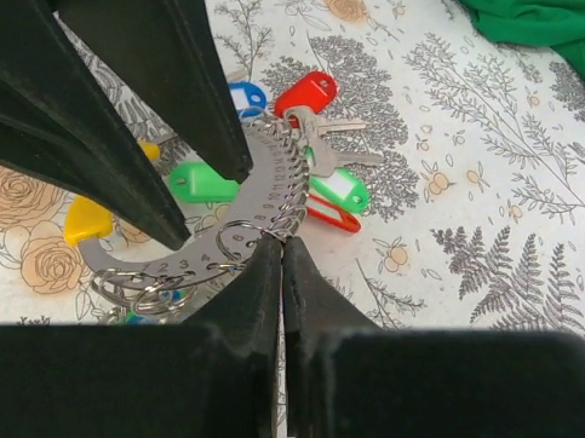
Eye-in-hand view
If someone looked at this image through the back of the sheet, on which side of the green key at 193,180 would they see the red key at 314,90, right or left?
Left.
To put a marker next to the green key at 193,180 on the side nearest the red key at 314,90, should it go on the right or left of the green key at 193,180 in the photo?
Right.
